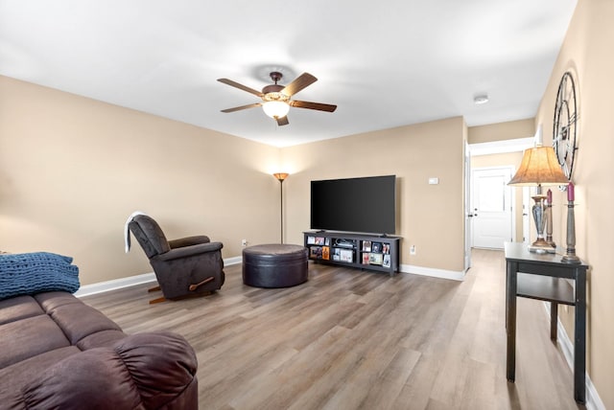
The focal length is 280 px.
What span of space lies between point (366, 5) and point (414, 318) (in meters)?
2.65

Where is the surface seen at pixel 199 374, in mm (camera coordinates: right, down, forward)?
(-701, 1100, 1814)

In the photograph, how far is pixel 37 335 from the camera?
1.11 meters

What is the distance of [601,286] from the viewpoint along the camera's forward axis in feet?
4.68

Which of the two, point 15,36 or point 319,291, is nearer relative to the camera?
point 15,36

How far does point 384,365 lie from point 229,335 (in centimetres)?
126

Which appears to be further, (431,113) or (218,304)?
(431,113)

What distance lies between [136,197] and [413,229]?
411cm

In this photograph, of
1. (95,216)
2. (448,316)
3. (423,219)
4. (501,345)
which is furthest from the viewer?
(423,219)

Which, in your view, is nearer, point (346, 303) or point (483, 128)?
point (346, 303)

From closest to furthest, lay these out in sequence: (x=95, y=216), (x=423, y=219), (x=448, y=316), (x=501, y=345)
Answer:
(x=501, y=345) → (x=448, y=316) → (x=95, y=216) → (x=423, y=219)

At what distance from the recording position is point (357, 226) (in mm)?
4828

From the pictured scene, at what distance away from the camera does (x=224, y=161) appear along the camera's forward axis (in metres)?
4.98

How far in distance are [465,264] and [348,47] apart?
3.66 metres

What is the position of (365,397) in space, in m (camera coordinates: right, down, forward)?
(0.34, 1.12, 1.62)

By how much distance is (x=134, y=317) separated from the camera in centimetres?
272

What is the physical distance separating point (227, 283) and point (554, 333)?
3515 millimetres

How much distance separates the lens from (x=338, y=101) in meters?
3.50

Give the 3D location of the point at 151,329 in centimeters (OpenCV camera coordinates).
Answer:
(-137, 110, 246)

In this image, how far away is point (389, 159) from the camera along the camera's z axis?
472 cm

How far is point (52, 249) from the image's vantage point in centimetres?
314

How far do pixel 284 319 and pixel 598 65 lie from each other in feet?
9.26

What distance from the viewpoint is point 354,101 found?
11.5ft
